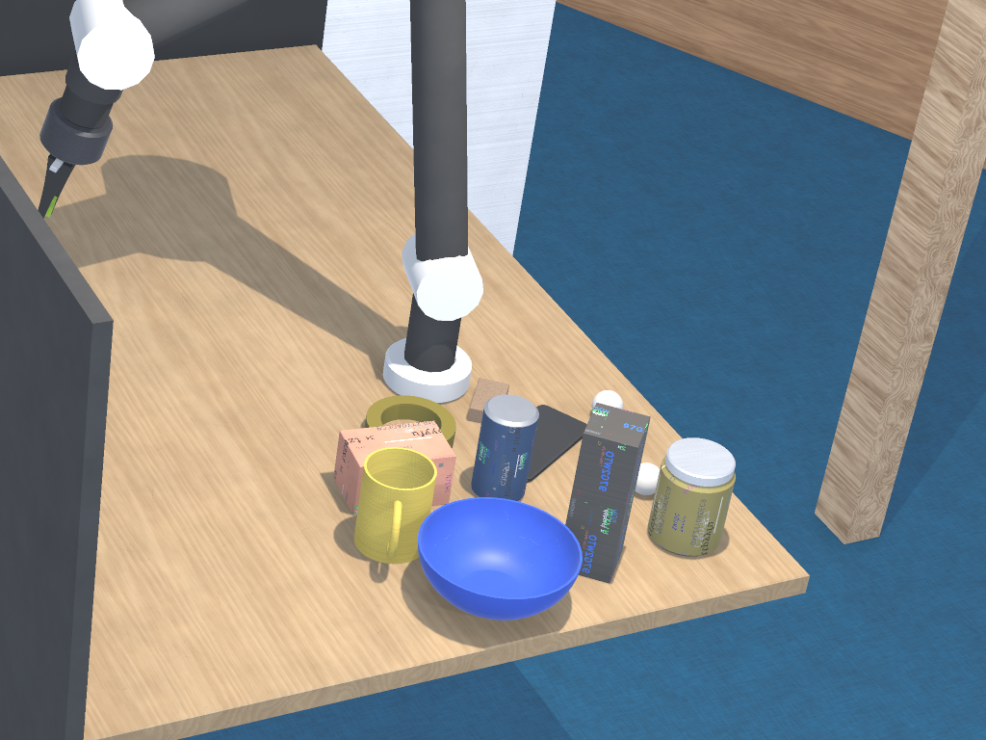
Q: How far is the ball near <647, 479> from where the picture was taken?
A) 5.3 m
B) 1.8 m
C) 3.1 m
A: C) 3.1 m
Q: Depth reading at the box near <606, 487>?
A) 2.9 m
B) 1.9 m
A: A) 2.9 m
Q: For this image, is the camera closer to the surface at <979, 593> or not, when compared with the bowl near <498, 557>?
A) Yes
B) No
A: B) No
Q: Tell me how far it is between the box near <606, 487> and the surface at <832, 502>.
A) 3.4 m
B) 1.7 m
C) 14.0 m
D) 6.9 m
A: B) 1.7 m
